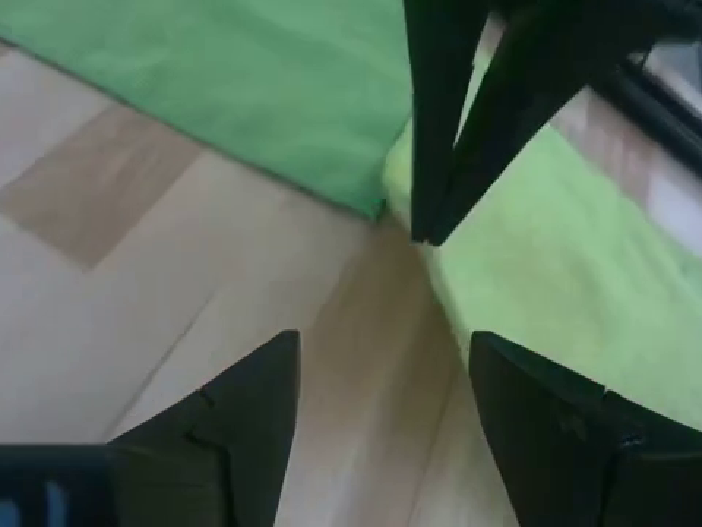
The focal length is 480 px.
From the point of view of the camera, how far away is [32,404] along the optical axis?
15.6 cm

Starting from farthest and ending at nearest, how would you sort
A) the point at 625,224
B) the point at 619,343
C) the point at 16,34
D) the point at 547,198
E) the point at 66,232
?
the point at 625,224, the point at 547,198, the point at 619,343, the point at 16,34, the point at 66,232

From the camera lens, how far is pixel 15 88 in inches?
7.85

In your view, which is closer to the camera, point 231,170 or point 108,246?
point 108,246

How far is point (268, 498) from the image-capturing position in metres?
0.078

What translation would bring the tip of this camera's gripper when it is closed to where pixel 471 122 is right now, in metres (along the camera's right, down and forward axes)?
(0.023, -0.056, 0.016)

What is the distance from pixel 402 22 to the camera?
0.350 meters

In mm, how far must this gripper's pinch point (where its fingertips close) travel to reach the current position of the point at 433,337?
141

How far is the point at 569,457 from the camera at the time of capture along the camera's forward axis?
0.068 m

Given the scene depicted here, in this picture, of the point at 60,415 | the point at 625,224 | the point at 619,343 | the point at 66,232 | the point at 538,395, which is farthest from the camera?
the point at 625,224

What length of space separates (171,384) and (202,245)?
0.203ft

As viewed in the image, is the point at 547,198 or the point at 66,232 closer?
the point at 66,232

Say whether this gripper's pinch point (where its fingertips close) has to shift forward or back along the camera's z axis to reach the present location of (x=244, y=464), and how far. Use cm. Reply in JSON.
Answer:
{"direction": "back", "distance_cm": 4.4}

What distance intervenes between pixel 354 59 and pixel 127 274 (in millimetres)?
203

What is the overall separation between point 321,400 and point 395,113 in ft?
0.617

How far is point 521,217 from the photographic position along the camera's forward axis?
317 millimetres

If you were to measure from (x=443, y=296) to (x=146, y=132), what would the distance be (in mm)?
170

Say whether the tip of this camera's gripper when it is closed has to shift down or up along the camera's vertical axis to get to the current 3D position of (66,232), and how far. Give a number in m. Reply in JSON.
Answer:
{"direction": "up", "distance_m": 0.031}

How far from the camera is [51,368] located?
0.163 metres

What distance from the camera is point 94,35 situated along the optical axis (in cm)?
22.6

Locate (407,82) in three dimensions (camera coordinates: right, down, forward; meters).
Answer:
(0.038, -0.123, 0.324)

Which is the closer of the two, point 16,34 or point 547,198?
point 16,34

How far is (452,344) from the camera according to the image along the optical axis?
249 mm

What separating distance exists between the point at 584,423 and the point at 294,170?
204 mm

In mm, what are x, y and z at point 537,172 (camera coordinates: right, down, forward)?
(136, -67, 349)

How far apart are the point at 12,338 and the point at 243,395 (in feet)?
0.444

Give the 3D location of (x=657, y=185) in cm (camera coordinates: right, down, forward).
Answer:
(27.7, -7.1, 43.2)
